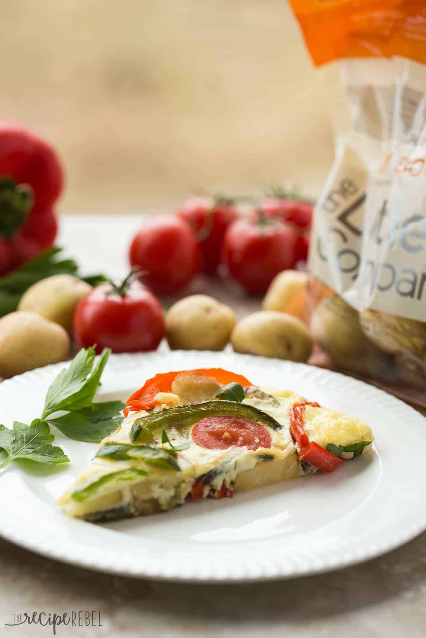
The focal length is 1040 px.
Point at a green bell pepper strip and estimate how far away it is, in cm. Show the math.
Location: (200, 413)
Edges: (134, 422), (277, 421)
Size in pixels = √((277 - 134)² + (422 - 421)²) = 143 px
Physical size ≈ 5.8 cm
Depth = focal length · physical size / size in pixels = 1040 · 5.8 / 143 = 42.2 cm
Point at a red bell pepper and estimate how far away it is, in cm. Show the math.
Location: (165, 386)
Edges: (127, 399), (244, 376)
Size in pixels = √((244 - 127)² + (399 - 376)²) = 119 px
Physical size ≈ 5.1 cm
Depth = focal length · physical size / size in pixels = 1040 · 5.1 / 119 = 44.6 cm
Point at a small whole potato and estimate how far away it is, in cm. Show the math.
Location: (346, 338)
Edges: (318, 305), (377, 374)
Size in pixels = √((377 - 318)² + (374 - 305)²) = 91 px
Physical size ≈ 4.6 cm
Depth = focal length · physical size / size in pixels = 1040 · 4.6 / 91 = 52.6 cm
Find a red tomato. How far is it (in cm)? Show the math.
Location: (119, 319)
Edges: (74, 318), (163, 321)
Size in pixels = √((163 - 74)² + (321 - 318)²) = 89 px
Physical size ≈ 4.5 cm
Depth = focal length · physical size / size in pixels = 1040 · 4.5 / 89 = 52.6 cm
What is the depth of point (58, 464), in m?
0.408
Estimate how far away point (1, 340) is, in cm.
50.4
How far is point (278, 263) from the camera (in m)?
0.661
